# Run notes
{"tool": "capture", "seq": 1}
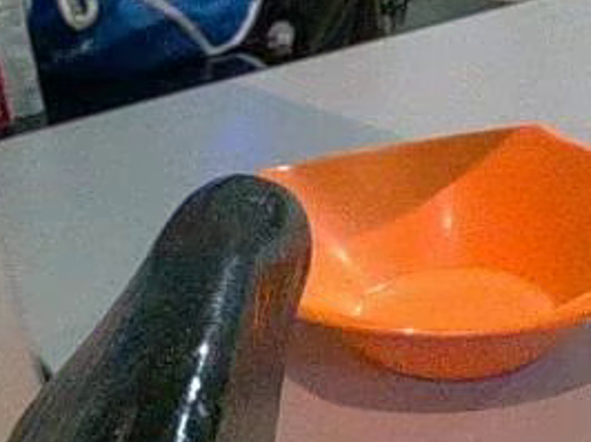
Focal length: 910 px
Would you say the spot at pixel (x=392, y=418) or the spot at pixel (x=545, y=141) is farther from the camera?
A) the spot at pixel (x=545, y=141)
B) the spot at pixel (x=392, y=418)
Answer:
A
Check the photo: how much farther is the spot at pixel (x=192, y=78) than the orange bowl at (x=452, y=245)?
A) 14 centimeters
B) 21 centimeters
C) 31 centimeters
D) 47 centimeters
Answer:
D
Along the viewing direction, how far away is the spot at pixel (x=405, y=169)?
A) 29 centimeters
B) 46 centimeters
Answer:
B
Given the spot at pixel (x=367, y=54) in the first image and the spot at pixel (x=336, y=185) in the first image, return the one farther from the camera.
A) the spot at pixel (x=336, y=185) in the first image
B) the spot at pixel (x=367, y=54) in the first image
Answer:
B
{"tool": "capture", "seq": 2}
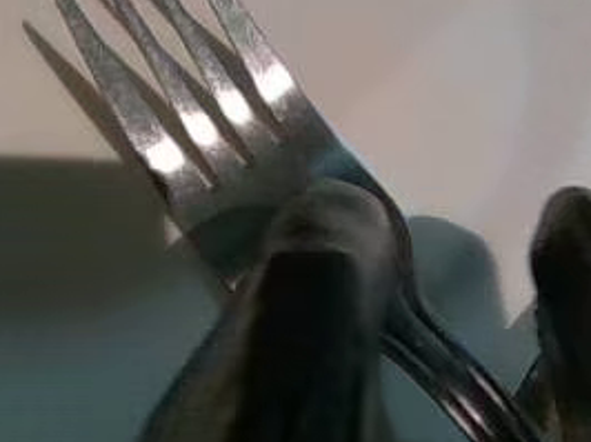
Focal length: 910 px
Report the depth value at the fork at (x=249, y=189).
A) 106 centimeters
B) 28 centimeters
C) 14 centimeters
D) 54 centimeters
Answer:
C
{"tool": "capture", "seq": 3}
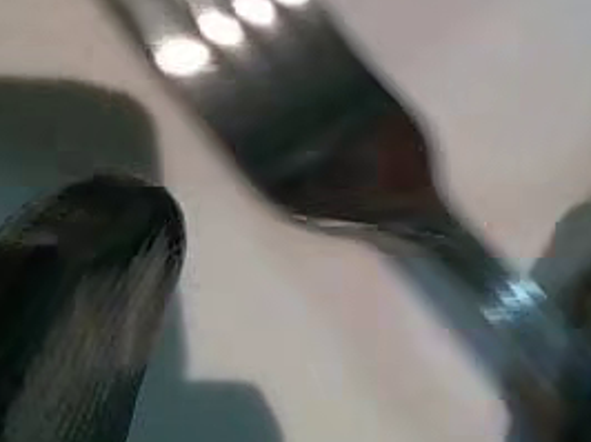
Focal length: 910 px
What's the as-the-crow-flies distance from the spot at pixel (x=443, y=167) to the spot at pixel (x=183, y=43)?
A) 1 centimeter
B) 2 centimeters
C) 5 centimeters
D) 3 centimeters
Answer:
C
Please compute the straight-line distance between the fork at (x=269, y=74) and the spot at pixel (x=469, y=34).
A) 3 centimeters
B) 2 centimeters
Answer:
A
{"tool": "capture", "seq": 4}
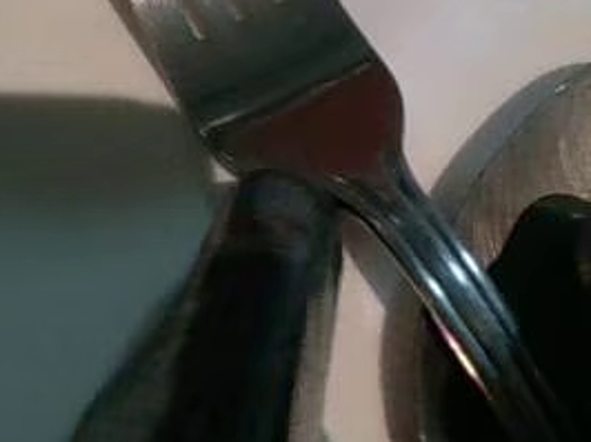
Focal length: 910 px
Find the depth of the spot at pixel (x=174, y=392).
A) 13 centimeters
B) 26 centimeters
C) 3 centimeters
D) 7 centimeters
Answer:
D
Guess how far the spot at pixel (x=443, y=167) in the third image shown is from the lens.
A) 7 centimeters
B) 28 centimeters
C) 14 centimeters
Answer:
C
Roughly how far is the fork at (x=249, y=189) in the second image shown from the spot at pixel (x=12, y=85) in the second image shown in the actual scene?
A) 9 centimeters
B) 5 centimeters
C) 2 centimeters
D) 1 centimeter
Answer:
B
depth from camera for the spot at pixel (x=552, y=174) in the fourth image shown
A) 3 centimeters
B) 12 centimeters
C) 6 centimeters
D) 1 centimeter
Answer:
B
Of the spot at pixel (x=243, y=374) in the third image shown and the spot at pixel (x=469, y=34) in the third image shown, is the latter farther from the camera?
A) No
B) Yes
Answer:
B
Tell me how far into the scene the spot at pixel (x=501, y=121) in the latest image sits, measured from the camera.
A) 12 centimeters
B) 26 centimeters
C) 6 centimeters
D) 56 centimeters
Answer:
A
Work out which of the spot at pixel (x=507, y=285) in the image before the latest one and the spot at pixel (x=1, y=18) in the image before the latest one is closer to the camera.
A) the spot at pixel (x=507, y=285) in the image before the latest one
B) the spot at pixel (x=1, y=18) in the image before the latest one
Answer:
A
